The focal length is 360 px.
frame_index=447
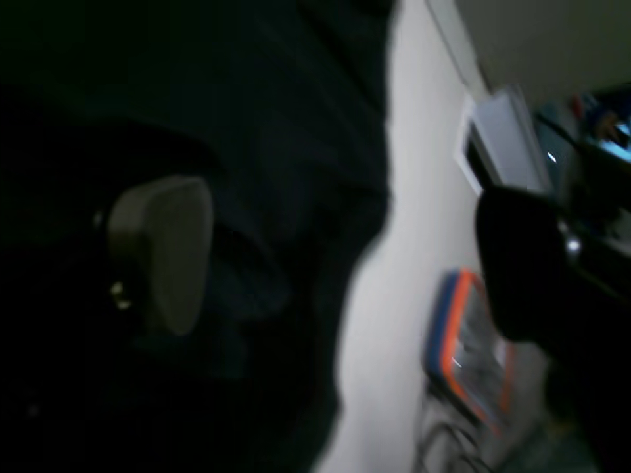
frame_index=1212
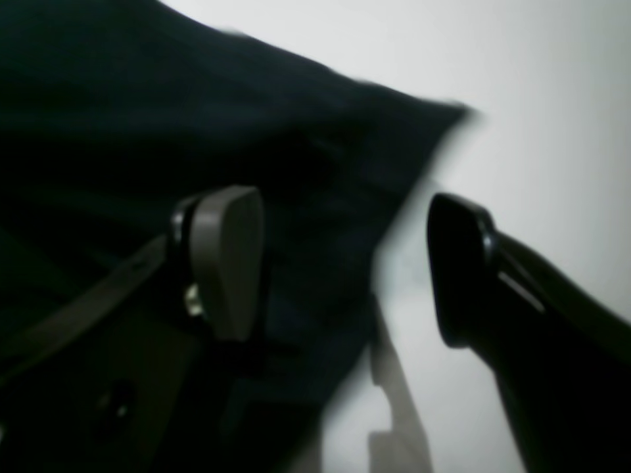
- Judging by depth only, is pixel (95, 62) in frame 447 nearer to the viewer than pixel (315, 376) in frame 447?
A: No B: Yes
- B
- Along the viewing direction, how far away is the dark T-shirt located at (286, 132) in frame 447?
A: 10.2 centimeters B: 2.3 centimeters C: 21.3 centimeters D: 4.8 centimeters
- C
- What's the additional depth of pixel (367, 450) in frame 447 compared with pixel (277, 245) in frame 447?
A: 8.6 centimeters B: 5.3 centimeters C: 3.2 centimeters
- B
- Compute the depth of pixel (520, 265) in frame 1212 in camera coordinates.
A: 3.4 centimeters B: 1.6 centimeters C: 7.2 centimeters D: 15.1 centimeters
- C
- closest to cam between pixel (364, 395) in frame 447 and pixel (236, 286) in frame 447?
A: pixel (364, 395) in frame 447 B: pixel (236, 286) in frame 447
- B
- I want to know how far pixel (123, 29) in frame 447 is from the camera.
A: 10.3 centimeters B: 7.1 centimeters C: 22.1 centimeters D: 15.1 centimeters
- D
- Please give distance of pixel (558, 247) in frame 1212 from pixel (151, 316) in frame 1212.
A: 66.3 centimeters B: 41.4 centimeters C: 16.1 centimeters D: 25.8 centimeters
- D
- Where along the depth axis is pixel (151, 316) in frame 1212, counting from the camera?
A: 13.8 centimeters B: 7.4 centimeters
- B
